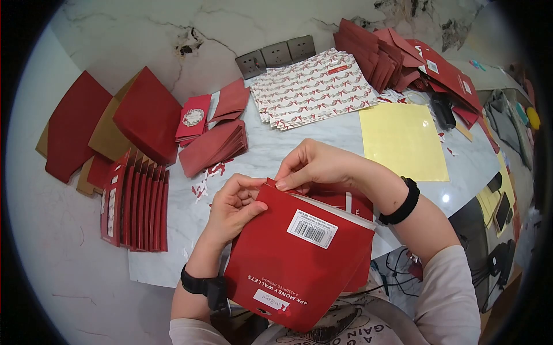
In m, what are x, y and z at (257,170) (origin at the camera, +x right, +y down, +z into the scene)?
(-0.039, 0.003, 0.377)

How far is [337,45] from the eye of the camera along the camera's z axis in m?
0.46

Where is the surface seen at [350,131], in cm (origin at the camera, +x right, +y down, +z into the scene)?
(16.4, -8.5, 36.2)

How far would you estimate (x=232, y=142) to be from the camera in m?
0.39

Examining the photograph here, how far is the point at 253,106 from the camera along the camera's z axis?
0.47 meters

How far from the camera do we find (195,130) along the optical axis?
18.16 inches

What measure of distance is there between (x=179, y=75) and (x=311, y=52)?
1.472ft

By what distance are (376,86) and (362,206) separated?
1.072 feet

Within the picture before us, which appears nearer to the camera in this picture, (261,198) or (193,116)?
(261,198)

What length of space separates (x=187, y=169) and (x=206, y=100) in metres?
0.25

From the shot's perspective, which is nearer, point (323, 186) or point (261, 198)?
point (261, 198)

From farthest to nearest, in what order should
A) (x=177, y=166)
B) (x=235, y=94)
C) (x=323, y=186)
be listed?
(x=235, y=94) > (x=177, y=166) > (x=323, y=186)

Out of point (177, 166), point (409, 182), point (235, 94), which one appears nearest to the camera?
point (409, 182)

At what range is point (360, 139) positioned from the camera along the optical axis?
13.59 inches

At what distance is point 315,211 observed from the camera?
0.846ft

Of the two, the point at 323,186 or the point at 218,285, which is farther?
the point at 323,186

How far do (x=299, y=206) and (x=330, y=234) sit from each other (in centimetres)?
6.5

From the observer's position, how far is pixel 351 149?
1.117 ft

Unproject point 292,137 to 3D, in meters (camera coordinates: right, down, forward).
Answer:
(0.037, -0.071, 0.386)

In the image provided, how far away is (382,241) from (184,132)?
1.799ft

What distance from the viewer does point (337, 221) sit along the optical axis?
250 millimetres

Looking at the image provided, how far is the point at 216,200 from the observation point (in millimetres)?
253

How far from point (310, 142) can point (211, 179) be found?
258 millimetres
